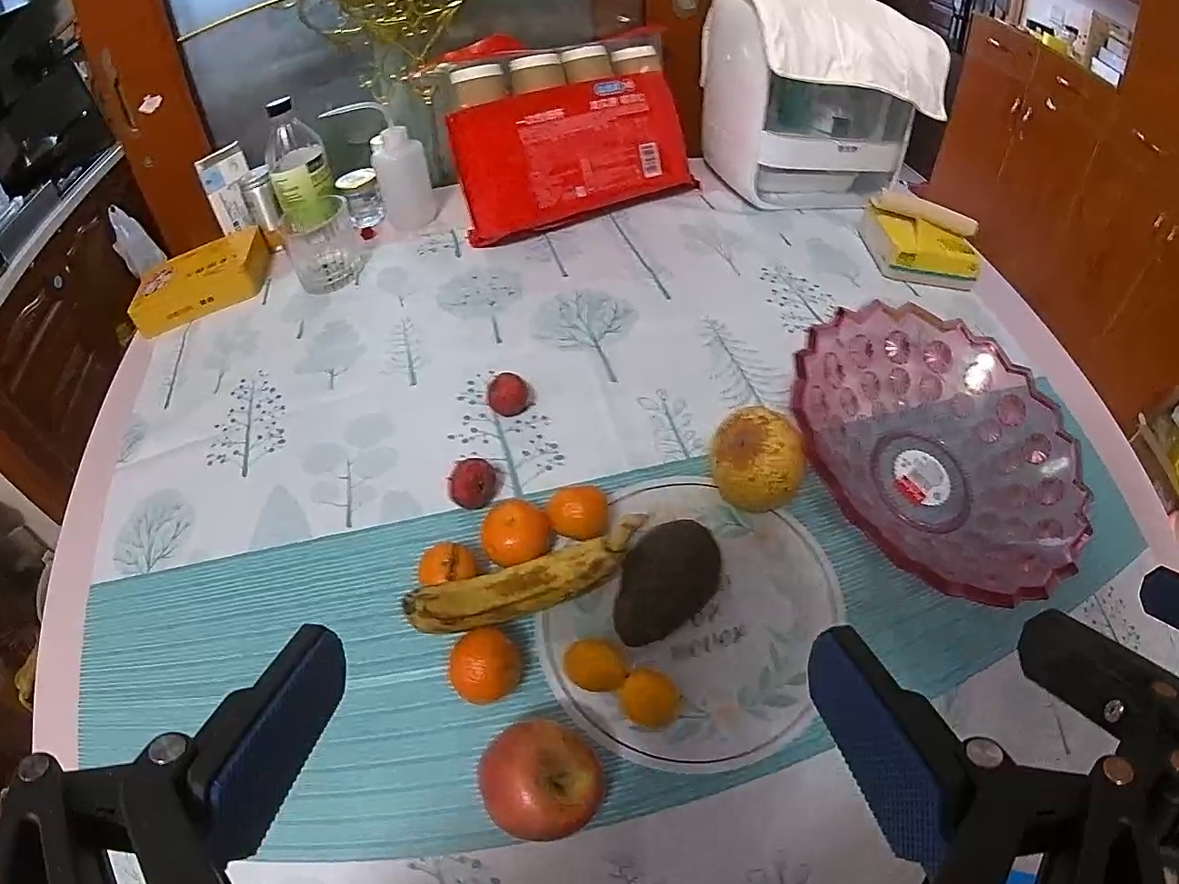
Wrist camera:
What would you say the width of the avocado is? I'd estimate 5.5 cm.
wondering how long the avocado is About 7.9 cm.
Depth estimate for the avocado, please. Approximately 31.0 cm.
